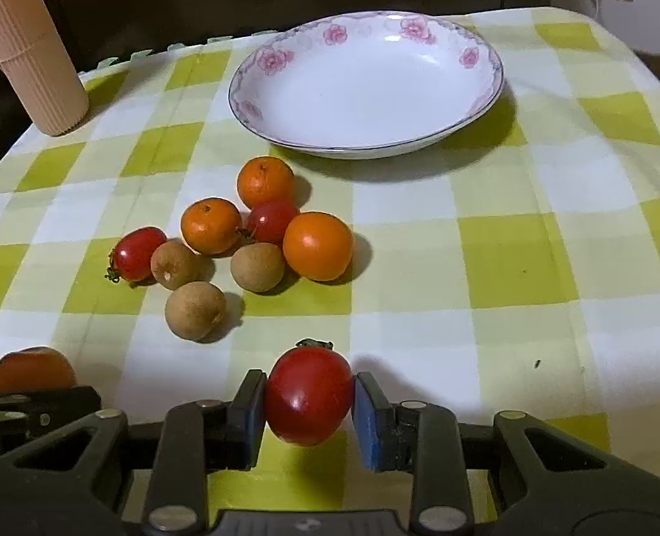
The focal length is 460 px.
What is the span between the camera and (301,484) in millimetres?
171

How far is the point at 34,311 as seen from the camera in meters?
0.240

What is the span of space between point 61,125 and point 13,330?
210 mm

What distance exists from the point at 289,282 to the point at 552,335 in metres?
0.132

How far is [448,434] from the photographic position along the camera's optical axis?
0.084 meters

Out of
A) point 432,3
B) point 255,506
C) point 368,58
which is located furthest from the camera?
point 432,3

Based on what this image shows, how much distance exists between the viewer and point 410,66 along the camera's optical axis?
0.323 meters

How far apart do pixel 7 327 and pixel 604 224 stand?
1.174 feet

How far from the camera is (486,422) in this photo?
17.5 cm

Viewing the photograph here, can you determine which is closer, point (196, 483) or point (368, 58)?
point (196, 483)

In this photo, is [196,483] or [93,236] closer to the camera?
[196,483]

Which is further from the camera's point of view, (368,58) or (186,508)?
(368,58)

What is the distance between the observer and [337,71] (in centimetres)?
33.2

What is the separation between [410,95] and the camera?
30.4 cm

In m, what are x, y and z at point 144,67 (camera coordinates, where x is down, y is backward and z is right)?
(-0.202, -0.402, -0.182)

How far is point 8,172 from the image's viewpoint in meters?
0.334

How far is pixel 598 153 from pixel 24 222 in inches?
15.85

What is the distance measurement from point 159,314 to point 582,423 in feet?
0.694

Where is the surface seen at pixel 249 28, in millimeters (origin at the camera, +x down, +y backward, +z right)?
(-238, -405, -77)

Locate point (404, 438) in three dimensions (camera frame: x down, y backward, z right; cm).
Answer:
(3.8, -9.8, 1.7)

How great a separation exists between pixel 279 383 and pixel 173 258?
0.120 metres

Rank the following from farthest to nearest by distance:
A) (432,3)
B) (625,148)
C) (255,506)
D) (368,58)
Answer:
(432,3) → (368,58) → (625,148) → (255,506)

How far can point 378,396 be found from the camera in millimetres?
116
